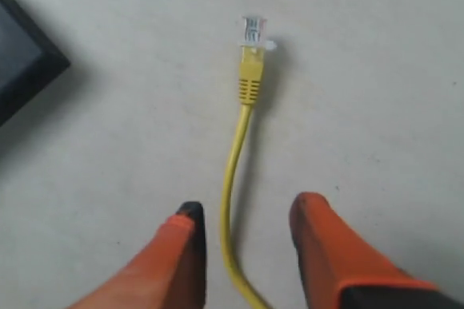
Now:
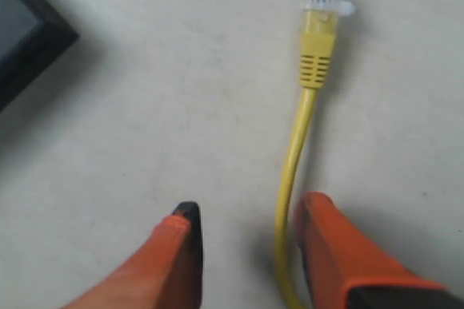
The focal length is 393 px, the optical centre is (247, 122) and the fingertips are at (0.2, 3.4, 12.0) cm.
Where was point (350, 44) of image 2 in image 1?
[279, 73]
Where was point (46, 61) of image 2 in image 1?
[43, 82]
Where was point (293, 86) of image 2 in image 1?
[234, 103]
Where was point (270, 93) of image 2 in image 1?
[218, 109]
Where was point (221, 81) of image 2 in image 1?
[180, 99]
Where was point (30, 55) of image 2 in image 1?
[32, 77]
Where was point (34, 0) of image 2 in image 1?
[37, 36]
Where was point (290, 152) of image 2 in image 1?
[231, 155]
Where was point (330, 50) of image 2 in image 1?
[259, 76]
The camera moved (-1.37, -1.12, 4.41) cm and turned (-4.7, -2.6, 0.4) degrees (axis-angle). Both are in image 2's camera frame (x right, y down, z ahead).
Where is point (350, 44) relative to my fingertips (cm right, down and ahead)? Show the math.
Match in image 1: (279, 73)
Lens distortion: small
Corrected for the turn = (279, 73) rotated by (4.7, 2.6, -0.4) degrees = (297, 39)
Disparity in x = 297 - 350 = -53 px
Pixels from centre = 297 - 247 = 50 px
Depth = (focal length * move right - pixels from centre * move ahead) / disparity = (393 * (-1.37) - 50 * 4.41) / (-53) = (-538.41 - 220.5) / (-53) = -758.91 / (-53) = 14.3 cm
Right of the camera = (x - centre x) * depth / focal length = (350 - 247) * 14.3 / 393 = 3.7 cm
Down from the camera = (y - centre y) * depth / focal length = (44 - 122) * 14.3 / 393 = -2.8 cm
From the fingertips = (right, down, depth) - fingertips = (3.7, -2.8, 14.3) - (0.2, 3.4, 12.0) = (3.5, -6.2, 2.3) cm
Between the fingers? no
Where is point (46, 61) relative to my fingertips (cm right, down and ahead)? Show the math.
Match in image 1: (43, 82)
Lens distortion: small, but the parallax is too slight for a reliable depth
Depth ~ 14.6 cm
Right of the camera = (x - centre x) * depth / focal length = (46 - 247) * 14.6 / 393 = -7.5 cm
Down from the camera = (y - centre y) * depth / focal length = (61 - 122) * 14.6 / 393 = -2.3 cm
From the fingertips = (right, down, depth) - fingertips = (-7.5, -2.3, 14.6) - (0.2, 3.4, 12.0) = (-7.7, -5.7, 2.6) cm
Between the fingers? no
